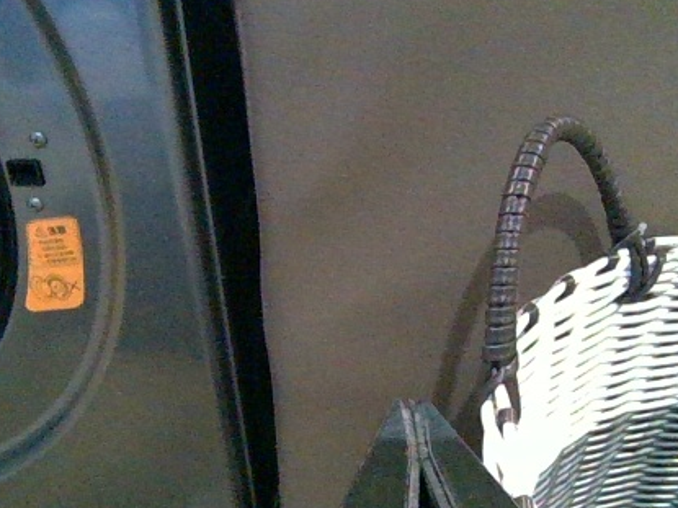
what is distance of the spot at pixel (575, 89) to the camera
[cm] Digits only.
32.9
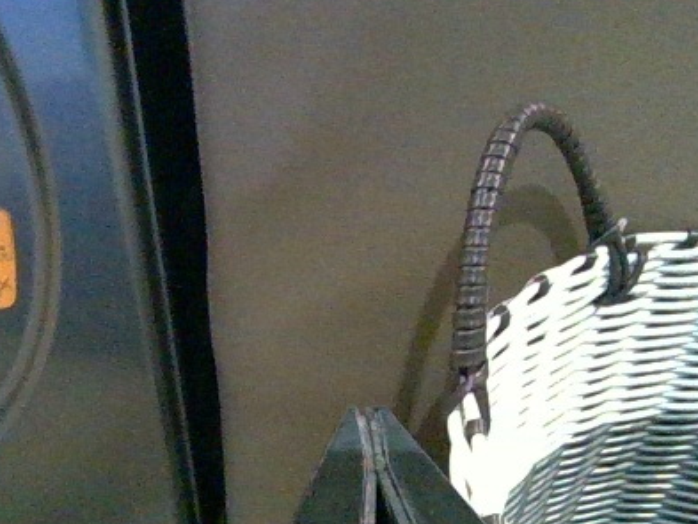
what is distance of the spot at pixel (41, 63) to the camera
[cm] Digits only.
31.4
